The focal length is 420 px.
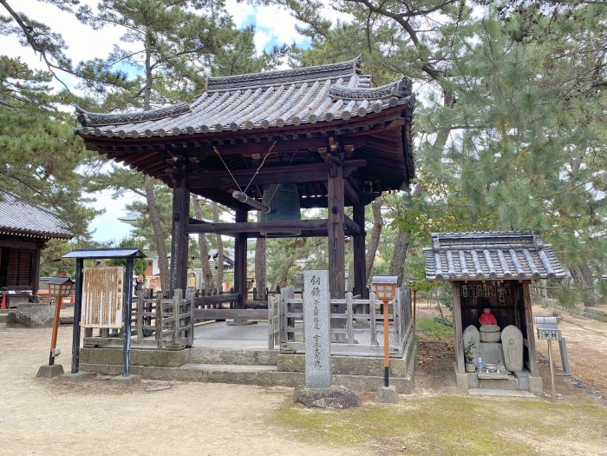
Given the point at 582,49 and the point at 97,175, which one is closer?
the point at 582,49

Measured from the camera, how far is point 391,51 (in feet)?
48.1

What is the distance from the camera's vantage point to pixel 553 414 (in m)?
5.48

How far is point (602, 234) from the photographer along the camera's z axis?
708 centimetres

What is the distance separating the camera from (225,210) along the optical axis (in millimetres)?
26641

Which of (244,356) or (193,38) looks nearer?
(244,356)

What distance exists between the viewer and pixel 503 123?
8.36 meters

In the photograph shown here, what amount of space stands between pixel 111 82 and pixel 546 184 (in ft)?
42.6

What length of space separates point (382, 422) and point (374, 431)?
0.33 metres

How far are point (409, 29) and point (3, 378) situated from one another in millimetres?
14551

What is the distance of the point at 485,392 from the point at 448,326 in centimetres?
917

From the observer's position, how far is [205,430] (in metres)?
4.73

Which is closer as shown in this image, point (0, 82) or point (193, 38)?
point (0, 82)

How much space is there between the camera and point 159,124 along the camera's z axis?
8.12m

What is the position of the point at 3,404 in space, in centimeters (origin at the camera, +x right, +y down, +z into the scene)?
(-409, 240, 577)

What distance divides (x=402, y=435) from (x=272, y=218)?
196 inches

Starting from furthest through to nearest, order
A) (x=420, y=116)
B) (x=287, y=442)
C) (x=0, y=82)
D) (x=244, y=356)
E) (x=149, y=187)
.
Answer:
1. (x=149, y=187)
2. (x=0, y=82)
3. (x=420, y=116)
4. (x=244, y=356)
5. (x=287, y=442)

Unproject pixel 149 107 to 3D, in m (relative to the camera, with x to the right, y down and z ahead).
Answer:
(-6.33, -4.96, 17.45)

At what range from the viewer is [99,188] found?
68.9 ft

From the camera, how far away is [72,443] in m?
4.34

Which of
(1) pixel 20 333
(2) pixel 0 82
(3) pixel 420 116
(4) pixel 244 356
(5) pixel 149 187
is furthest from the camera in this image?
(5) pixel 149 187

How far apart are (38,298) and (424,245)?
21100 mm

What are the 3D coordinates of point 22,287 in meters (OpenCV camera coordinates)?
(-14.46, 3.07, 21.80)
